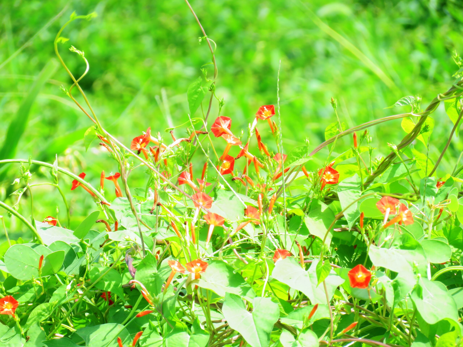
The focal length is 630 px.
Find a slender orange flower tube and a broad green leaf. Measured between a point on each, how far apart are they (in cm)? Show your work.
Slender orange flower tube: at (212, 223), depth ≈ 57.4 cm
Broad green leaf: at (225, 281), depth ≈ 54.5 cm
Offset across the image ≈ 4.9 cm
Depth offset = 57.4 - 54.5 = 2.9 cm
Distance = sqrt(offset across the image^2 + depth offset^2) = sqrt(4.9^2 + 2.9^2) = 5.7 cm
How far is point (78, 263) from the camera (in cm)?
61.4
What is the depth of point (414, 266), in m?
0.537
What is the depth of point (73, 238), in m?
0.645
